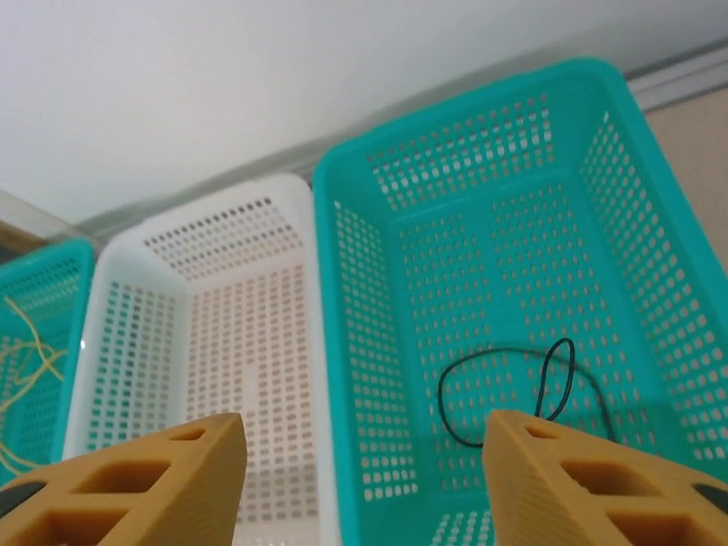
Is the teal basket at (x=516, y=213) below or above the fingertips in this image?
above
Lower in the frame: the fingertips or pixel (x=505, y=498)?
pixel (x=505, y=498)
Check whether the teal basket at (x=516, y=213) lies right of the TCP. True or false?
true
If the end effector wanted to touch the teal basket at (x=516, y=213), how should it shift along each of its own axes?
147 mm to the right, 75 mm down, 350 mm forward
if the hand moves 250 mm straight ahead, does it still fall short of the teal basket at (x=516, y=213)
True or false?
true
